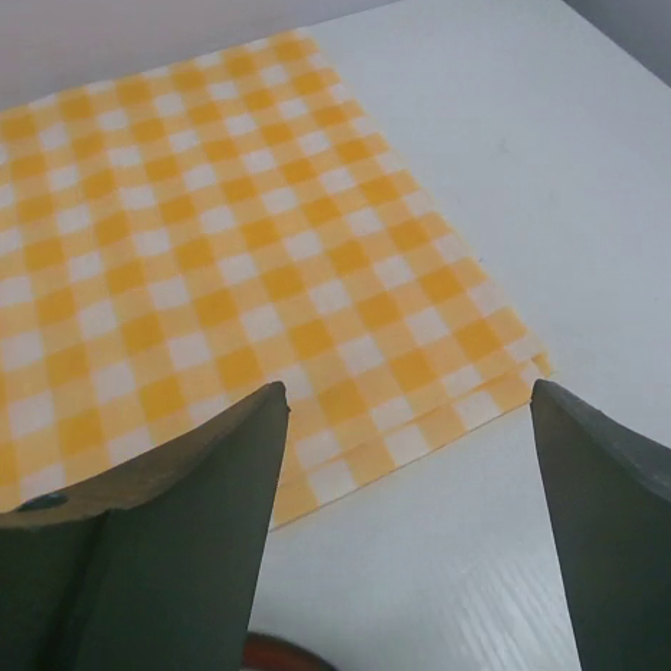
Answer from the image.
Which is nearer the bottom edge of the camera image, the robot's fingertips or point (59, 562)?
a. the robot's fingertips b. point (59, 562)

b

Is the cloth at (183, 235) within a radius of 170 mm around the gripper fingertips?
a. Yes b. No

b

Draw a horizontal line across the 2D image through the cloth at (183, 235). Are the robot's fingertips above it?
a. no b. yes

a

